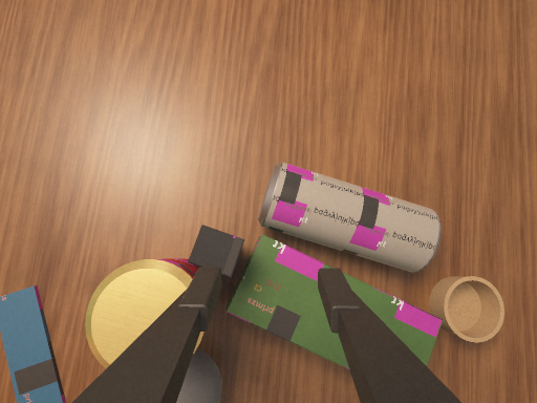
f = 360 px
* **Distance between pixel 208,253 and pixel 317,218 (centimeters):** 8.6cm
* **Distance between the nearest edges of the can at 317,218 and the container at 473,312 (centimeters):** 3.0cm
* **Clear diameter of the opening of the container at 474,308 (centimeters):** 4.4cm
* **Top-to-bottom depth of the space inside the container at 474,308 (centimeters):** 2.1cm
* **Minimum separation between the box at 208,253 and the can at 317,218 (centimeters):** 2.0cm
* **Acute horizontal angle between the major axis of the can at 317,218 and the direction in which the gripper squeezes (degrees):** 16 degrees
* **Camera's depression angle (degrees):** 79 degrees
